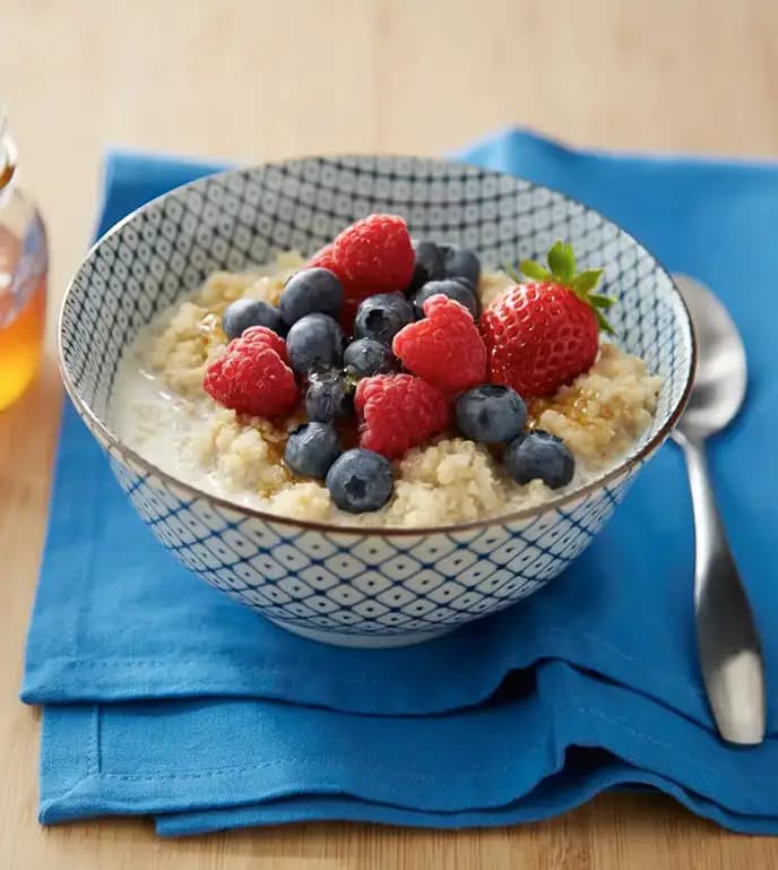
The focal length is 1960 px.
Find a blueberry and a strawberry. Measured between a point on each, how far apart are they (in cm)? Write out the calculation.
Blueberry: pixel (491, 413), depth ≈ 41.6 cm
Strawberry: pixel (545, 326), depth ≈ 43.4 cm
Difference in the image plane ≈ 2.3 cm
Depth difference = 43.4 − 41.6 = 1.8 cm
Straight-line distance = √(difference in the image plane² + depth difference²) = √(2.3² + 1.8²) = 2.9 cm
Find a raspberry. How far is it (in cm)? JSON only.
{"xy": [370, 257], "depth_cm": 44.7}
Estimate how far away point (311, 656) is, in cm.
44.6
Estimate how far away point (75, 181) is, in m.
0.59
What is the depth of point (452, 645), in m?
0.45
